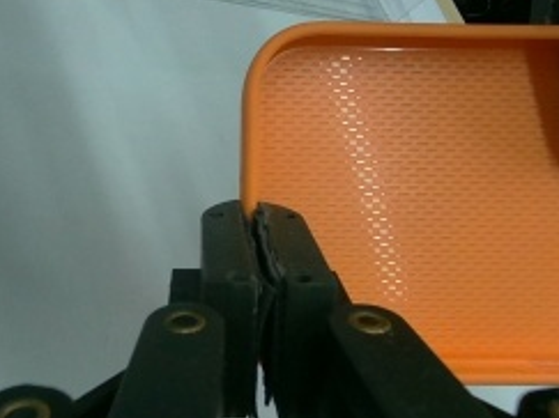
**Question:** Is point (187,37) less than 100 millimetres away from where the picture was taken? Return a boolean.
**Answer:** false

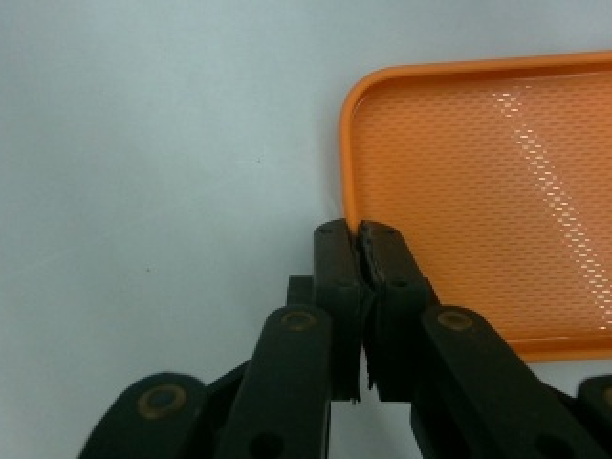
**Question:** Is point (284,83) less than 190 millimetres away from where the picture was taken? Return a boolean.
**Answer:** true

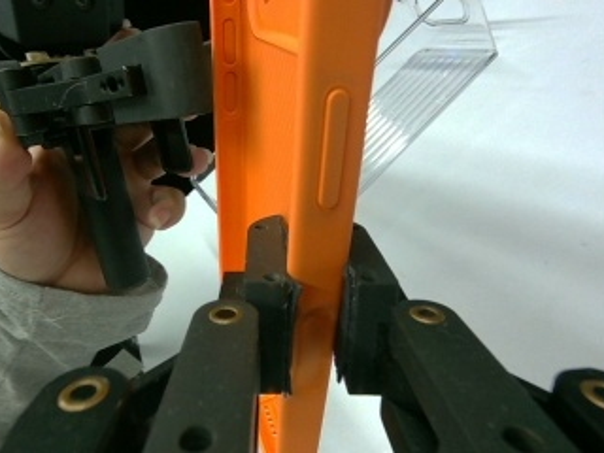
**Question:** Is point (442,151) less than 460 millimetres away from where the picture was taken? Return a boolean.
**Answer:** true

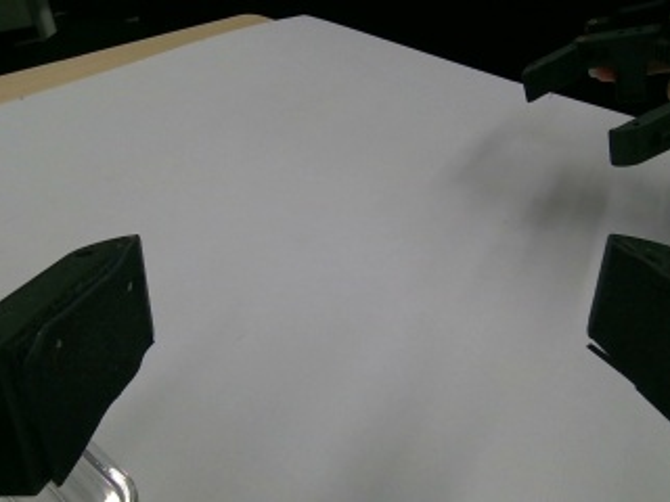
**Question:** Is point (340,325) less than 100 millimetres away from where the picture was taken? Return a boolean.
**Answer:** false

